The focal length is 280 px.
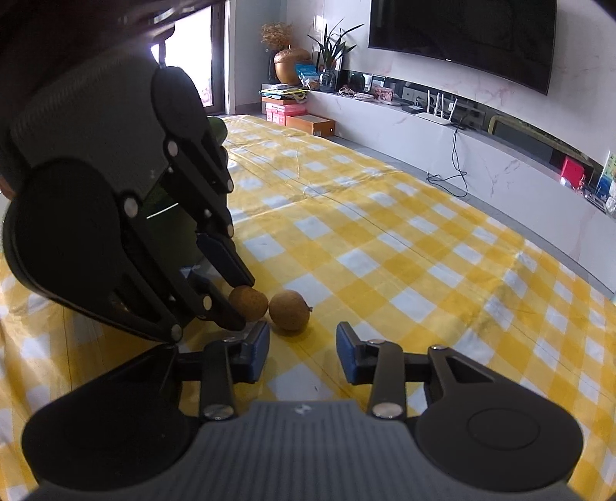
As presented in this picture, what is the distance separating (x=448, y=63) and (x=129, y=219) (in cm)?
194.3

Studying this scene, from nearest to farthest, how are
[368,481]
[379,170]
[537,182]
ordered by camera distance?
[368,481], [379,170], [537,182]

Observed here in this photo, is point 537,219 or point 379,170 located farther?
point 537,219

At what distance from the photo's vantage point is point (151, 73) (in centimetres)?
9.8

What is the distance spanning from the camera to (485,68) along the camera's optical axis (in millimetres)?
1093

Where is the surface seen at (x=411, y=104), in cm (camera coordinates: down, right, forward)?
(-103.9, 72.7, 164.8)

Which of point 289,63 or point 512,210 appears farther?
point 289,63

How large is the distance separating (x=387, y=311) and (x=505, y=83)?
173.8 centimetres

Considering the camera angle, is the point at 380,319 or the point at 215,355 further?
the point at 380,319

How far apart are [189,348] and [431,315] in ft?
0.588

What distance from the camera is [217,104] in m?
2.506

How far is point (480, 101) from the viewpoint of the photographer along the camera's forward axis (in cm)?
128.6

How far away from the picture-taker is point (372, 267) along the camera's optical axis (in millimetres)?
250

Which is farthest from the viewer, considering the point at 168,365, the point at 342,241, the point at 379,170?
the point at 379,170

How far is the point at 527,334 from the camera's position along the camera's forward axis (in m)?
0.190

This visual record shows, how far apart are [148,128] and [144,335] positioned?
3.41 inches

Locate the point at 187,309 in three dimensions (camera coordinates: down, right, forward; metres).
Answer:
(0.023, -0.053, 0.124)

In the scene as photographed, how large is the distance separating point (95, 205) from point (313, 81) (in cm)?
232.1

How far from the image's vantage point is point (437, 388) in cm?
6.7

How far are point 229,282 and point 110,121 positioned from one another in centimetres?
12.9

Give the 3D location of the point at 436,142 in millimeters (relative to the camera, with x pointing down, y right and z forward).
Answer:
(-657, 748, 1408)

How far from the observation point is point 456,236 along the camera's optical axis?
29.7 centimetres

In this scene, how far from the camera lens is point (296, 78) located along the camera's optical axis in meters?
2.049
